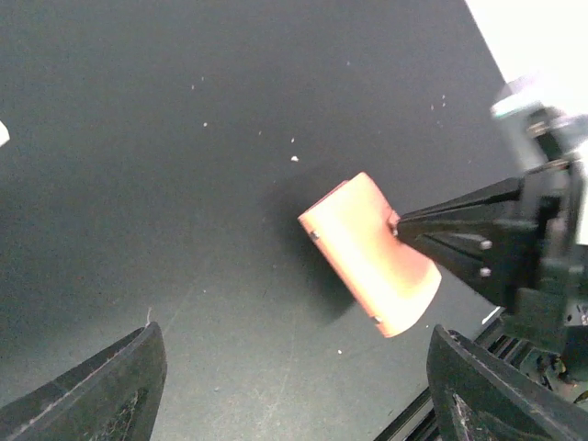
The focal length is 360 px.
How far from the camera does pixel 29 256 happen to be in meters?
0.191

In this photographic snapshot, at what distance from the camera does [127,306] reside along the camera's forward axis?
20.9cm

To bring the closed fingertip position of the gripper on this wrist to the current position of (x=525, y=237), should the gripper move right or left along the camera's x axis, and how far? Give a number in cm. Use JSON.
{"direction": "right", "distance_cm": 11.8}

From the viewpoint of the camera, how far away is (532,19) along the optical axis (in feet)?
2.015

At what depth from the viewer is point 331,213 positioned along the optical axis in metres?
0.243

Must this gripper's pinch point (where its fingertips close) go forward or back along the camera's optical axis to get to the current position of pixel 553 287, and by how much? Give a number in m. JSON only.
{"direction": "forward", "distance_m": 0.069}

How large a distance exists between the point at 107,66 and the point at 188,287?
161 millimetres

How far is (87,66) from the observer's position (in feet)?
0.780

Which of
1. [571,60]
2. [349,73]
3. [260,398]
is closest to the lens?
[260,398]

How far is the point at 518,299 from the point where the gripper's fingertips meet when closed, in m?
0.144

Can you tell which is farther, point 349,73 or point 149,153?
point 349,73

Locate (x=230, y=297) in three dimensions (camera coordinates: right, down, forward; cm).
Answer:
(-4.4, 5.0, 24.4)

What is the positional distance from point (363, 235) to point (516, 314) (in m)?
0.101

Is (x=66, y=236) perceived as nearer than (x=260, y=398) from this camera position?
Yes

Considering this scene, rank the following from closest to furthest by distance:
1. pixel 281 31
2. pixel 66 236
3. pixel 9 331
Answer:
pixel 9 331 < pixel 66 236 < pixel 281 31

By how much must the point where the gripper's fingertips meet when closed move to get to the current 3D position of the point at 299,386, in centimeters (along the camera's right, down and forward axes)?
(0.2, 8.1, 15.5)

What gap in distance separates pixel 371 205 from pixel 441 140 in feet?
0.791

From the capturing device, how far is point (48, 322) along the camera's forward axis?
18.7 cm

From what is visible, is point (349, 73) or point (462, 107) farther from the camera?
point (462, 107)

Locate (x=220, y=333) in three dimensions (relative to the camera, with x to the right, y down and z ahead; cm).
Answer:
(-4.8, 7.1, 23.3)

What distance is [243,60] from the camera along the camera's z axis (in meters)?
0.311

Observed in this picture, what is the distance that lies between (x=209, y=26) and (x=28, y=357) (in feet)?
0.891

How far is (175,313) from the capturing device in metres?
0.222

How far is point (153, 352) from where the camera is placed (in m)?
0.087

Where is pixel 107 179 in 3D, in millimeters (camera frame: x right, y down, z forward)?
(-117, -27, 224)

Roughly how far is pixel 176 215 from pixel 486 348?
1.106 feet

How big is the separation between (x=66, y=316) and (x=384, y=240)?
0.200m
